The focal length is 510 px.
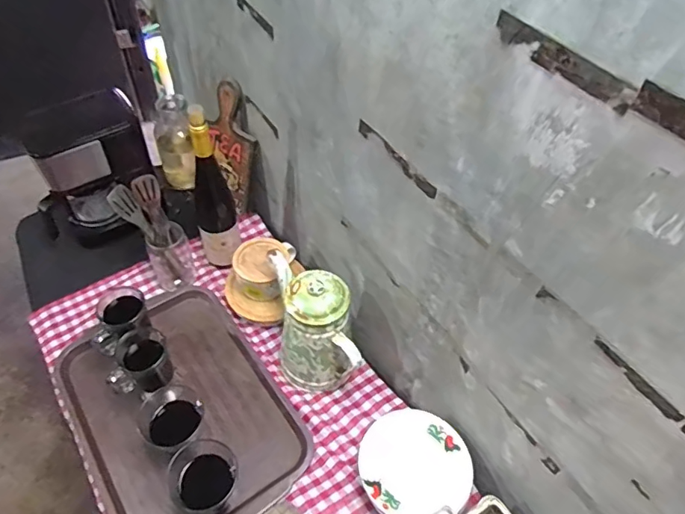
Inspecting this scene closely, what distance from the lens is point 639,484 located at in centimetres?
49.0

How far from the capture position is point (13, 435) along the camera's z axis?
135.9 cm

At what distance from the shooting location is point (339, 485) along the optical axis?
0.750 metres

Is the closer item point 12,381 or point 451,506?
point 451,506

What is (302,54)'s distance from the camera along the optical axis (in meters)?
0.719

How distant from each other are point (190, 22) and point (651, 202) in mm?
971

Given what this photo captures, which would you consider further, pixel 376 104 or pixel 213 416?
pixel 213 416

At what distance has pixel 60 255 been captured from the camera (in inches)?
38.65

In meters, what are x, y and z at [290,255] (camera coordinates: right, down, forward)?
(-0.099, -0.002, 0.948)

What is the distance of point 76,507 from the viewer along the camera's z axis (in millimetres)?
1294

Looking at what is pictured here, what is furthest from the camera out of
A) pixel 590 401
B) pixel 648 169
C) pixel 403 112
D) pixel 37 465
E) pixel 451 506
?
pixel 37 465

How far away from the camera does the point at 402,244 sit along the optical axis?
68.8 cm

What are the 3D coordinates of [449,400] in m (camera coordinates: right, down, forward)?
(0.156, 0.211, 0.764)

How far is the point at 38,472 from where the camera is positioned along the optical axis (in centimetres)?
132.2

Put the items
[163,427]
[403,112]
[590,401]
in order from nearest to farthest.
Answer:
[590,401] → [403,112] → [163,427]

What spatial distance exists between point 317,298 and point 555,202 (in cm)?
38.1

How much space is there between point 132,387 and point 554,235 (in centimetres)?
63.2

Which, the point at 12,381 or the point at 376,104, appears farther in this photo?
the point at 12,381

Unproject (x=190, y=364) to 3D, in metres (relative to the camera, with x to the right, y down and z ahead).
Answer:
(-0.266, 0.188, 0.874)

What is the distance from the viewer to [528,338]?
0.543 meters

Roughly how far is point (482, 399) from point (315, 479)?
278mm

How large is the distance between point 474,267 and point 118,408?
595 millimetres

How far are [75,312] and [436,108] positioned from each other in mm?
751
